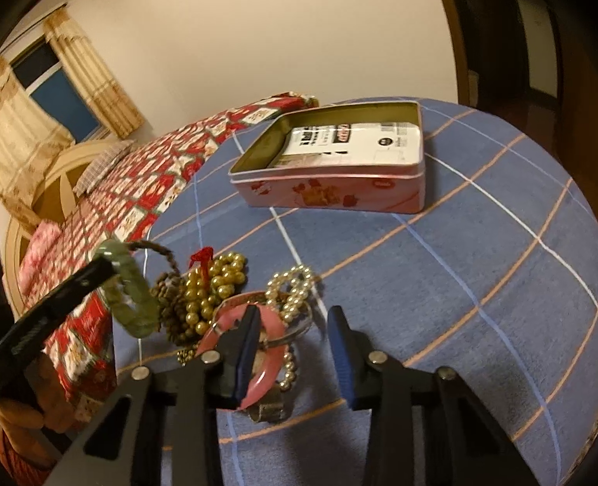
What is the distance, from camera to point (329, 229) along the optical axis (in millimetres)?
208

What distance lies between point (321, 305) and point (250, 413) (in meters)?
0.089

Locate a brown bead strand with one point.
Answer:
(171,305)

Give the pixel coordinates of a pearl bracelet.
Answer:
(292, 290)

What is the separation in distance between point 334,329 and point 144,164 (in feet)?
3.152

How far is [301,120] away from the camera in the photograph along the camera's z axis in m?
0.314

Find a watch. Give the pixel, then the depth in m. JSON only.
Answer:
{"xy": [267, 409], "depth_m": 0.111}

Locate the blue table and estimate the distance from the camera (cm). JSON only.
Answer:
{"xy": [471, 259], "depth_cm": 14.0}

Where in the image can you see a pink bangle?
[271, 360]

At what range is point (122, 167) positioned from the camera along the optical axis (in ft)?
3.457

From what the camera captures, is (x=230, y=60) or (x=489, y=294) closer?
(x=489, y=294)

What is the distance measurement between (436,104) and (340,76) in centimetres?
117.4

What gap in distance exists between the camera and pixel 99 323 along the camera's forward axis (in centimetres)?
27.0

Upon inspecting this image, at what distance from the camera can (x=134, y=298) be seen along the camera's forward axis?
0.125 meters

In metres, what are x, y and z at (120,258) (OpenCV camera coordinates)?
(-0.115, 0.009, 0.121)

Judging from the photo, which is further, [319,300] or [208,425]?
[319,300]

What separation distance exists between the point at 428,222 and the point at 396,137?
14.3cm

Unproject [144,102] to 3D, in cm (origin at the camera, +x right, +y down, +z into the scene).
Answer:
(-144.4, -135.7, 160.8)

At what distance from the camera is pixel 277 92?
55.98 inches

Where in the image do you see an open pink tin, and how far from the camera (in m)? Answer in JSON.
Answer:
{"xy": [336, 182], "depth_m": 0.194}

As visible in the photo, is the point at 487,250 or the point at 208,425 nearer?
the point at 208,425

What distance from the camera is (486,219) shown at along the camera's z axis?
0.153 meters

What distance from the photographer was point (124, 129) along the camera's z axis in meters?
1.494
